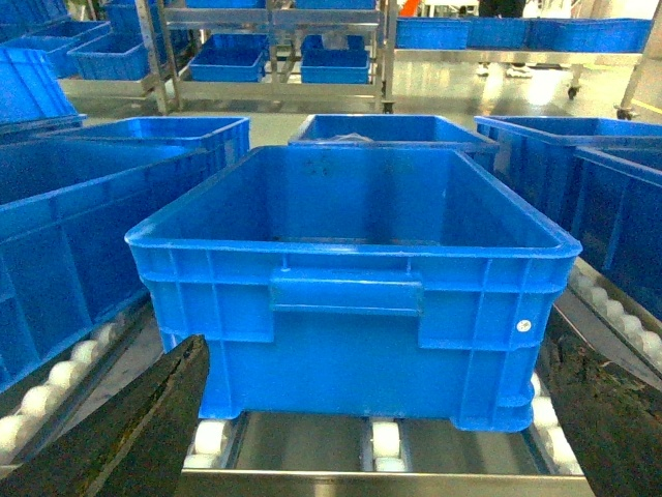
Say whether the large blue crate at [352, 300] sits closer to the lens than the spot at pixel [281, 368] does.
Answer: yes
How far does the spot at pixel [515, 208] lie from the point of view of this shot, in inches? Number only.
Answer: 14.5
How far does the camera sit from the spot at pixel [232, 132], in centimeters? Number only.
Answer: 91.7
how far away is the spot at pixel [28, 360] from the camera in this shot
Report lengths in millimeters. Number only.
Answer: 384
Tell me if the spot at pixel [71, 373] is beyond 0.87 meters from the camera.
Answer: no
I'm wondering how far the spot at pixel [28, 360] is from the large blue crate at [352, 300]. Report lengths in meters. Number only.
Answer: 0.326
